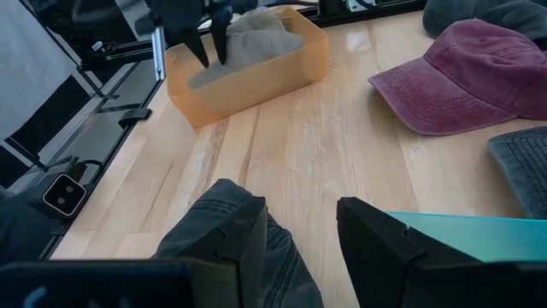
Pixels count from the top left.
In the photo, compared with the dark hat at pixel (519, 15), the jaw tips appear lower.
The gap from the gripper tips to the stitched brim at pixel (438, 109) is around 10.9 in.
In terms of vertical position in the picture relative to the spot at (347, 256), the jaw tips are further up.
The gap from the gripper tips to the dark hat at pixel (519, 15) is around 17.6 in.
